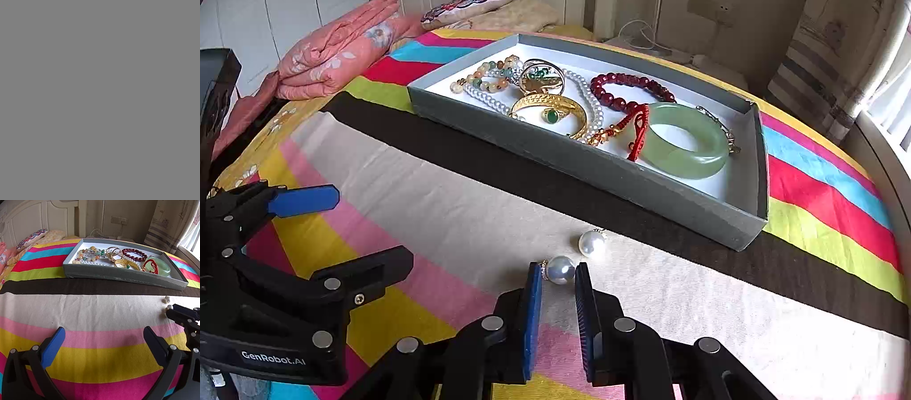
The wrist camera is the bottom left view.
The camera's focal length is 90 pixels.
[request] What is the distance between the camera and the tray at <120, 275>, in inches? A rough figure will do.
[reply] 7
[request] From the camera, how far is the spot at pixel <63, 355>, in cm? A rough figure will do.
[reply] 10
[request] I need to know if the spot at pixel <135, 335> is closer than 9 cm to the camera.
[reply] no
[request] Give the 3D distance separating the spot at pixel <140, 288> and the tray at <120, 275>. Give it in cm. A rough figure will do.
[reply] 5
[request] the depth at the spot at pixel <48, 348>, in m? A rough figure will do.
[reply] 0.07
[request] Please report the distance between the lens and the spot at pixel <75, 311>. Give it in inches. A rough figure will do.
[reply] 5
